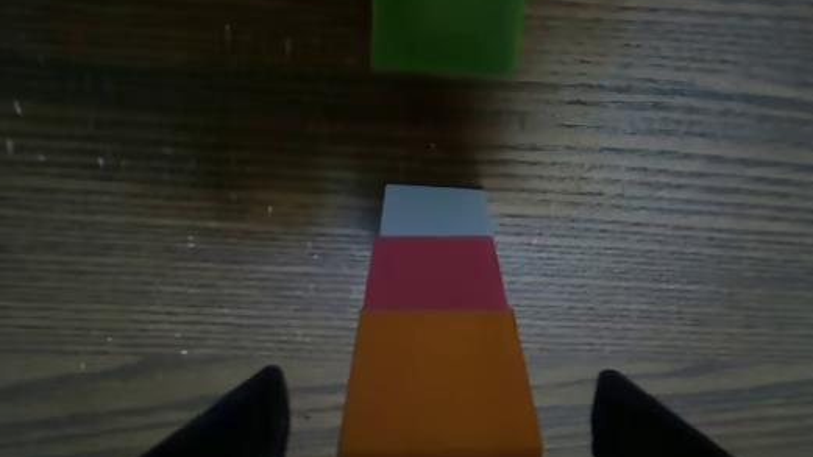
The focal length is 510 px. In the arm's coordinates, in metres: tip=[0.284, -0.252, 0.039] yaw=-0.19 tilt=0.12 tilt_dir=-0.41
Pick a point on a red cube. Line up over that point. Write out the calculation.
Red cube: pixel (436, 273)
Going straight down, the gripper lands at: (429, 255)
Gap right in the image ≈ 0.001 m
Gap up in the image ≈ 0.023 m (as if seen from straight overhead; perspective puts the point's pixel below the landing spot)
Image right, in the arm's axes = (cos(yaw), sin(yaw)) = (cos(-0.19), sin(-0.19)) = (0.982, -0.189)
Image up, in the arm's axes = (-sin(yaw), cos(yaw)) = (0.189, 0.982)
Move = gap right · image right + gap up · image up = 0.001 · (0.982, -0.189) + 0.023 · (0.189, 0.982) = (0.005, 0.022) m
Goal = tip + move = (0.284, -0.252) + (0.005, 0.022) = (0.289, -0.230) m
Distance to move = √(0.005² + 0.022²) = 0.023 m
Lined up before the move (within 0.02 m)? 0.023 ≥ 0.02, so no
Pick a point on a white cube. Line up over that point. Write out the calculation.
White cube: pixel (436, 211)
Going straight down, the gripper lands at: (429, 255)
Gap right in the image ≈ 0.002 m
Gap up in the image ≈ 0.021 m
Image right, in the arm's axes = (cos(yaw), sin(yaw)) = (cos(-0.19), sin(-0.19)) = (0.982, -0.189)
Image up, in the arm's axes = (-sin(yaw), cos(yaw)) = (0.189, 0.982)
Move = gap right · image right + gap up · image up = 0.002 · (0.982, -0.189) + 0.021 · (0.189, 0.982) = (0.006, 0.020) m
Goal = tip + move = (0.284, -0.252) + (0.006, 0.020) = (0.290, -0.232) m
Distance to move = √(0.006² + 0.020²) = 0.021 m
Lined up before the move (within 0.02 m)? 0.021 ≥ 0.02, so no
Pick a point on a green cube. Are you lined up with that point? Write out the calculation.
Green cube: pixel (450, 0)
Going straight down, the gripper lands at: (429, 255)
Gap right in the image ≈ 0.005 m
Gap up in the image ≈ 0.069 m
Image right, in the arm's axes = (cos(yaw), sin(yaw)) = (cos(-0.19), sin(-0.19)) = (0.982, -0.189)
Image up, in the arm's axes = (-sin(yaw), cos(yaw)) = (0.189, 0.982)
Move = gap right · image right + gap up · image up = 0.005 · (0.982, -0.189) + 0.069 · (0.189, 0.982) = (0.018, 0.067) m
Goal = tip + move = (0.284, -0.252) + (0.018, 0.067) = (0.302, -0.185) m
Distance to move = √(0.018² + 0.067²) = 0.069 m
Lined up (within 0.02 m)? 0.069 ≥ 0.02, so no
